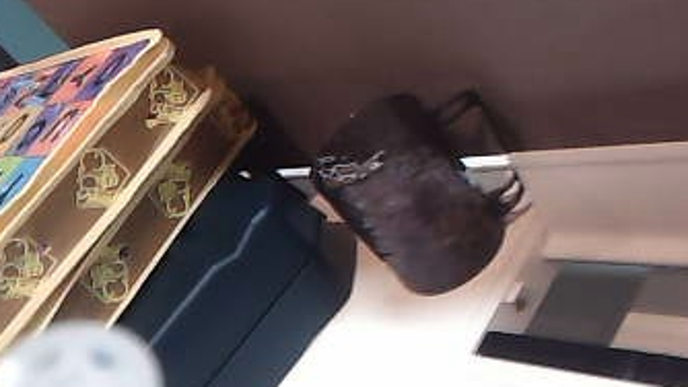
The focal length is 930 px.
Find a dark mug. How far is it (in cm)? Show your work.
Position in the image: (390, 171)
Opposite edges: (366, 106), (493, 255)
Apparent size = √((493 − 366)² + (255 − 106)²) = 196 px
Physical size ≈ 11.6 cm
Distance from the camera = focal length × physical size ÷ apparent size = 930 × 11.6 ÷ 196 = 55.0 cm
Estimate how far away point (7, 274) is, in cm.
56.4
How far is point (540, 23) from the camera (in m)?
0.464
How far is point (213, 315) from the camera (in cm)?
57.1
